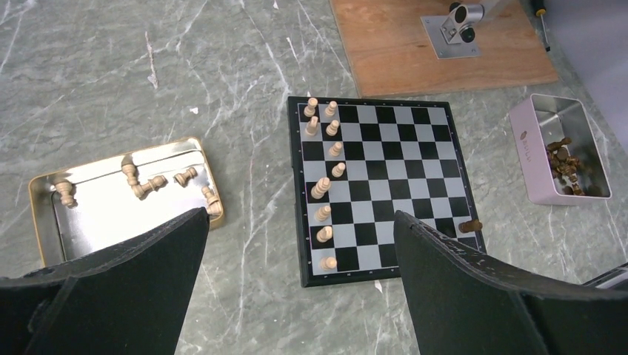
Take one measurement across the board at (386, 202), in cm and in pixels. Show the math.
True span ≈ 27.7 cm
Endpoints: (376, 100), (394, 276)
Span in pixels = √((394 − 376)² + (276 − 100)²) = 177 px
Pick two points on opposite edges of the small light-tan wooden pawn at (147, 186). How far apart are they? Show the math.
True span ≈ 4.0 cm
Endpoints: (134, 193), (164, 178)
Span in pixels = √((164 − 134)² + (193 − 178)²) = 34 px
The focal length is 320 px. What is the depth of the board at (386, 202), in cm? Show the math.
Depth = focal length × true span / span in pixels = 320 × 27.7 / 177 = 50.1 cm
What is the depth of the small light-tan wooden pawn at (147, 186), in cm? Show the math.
Depth = focal length × true span / span in pixels = 320 × 4.0 / 34 = 37.6 cm
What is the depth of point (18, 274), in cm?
36.4
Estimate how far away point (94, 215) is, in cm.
39.8
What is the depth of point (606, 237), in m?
0.555
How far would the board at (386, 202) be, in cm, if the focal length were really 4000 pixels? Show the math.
Depth = focal length × true span / span in pixels = 4000 × 27.7 / 177 = 626.0 cm
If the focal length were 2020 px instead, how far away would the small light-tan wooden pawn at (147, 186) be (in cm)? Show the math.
Depth = focal length × true span / span in pixels = 2020 × 4.0 / 34 = 237.6 cm
